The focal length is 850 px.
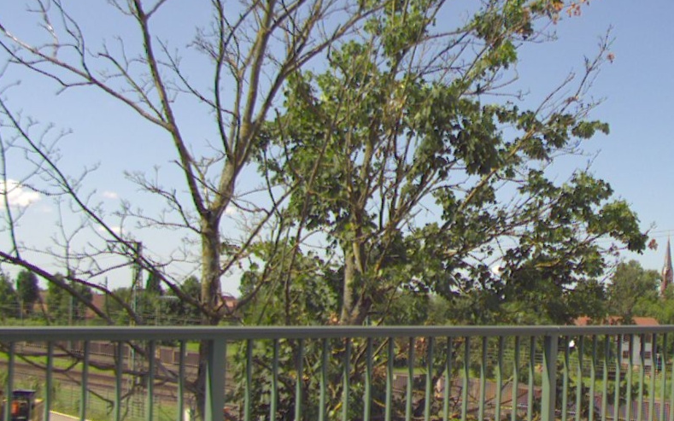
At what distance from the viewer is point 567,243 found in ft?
30.8

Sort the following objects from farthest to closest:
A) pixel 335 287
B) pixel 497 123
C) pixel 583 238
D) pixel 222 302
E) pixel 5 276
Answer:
pixel 583 238 > pixel 335 287 > pixel 5 276 > pixel 497 123 > pixel 222 302

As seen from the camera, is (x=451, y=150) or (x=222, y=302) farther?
(x=451, y=150)

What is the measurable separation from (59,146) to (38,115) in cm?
28

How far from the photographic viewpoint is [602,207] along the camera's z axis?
9.38 metres

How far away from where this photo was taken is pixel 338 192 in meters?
9.19

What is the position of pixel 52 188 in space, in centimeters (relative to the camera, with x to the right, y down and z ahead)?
(-235, -16, 732)

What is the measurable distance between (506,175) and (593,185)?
0.92 metres

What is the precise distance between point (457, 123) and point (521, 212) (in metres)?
1.04

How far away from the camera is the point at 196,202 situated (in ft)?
27.3

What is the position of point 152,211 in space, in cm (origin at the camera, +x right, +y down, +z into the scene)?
(-174, 2, 830)

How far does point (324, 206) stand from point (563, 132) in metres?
3.09

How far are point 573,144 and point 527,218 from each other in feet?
3.11

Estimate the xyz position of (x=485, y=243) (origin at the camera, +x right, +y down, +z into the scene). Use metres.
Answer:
(1.58, 0.34, 8.86)

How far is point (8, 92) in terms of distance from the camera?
7.15 metres

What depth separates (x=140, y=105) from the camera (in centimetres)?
887

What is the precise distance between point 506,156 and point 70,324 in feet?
18.5

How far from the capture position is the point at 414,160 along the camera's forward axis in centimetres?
855

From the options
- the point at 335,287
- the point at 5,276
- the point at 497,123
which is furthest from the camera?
the point at 335,287

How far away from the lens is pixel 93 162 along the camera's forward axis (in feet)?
24.3

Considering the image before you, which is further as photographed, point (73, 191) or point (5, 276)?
point (5, 276)

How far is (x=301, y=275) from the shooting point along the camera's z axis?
345 inches

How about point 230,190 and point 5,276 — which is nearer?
point 230,190
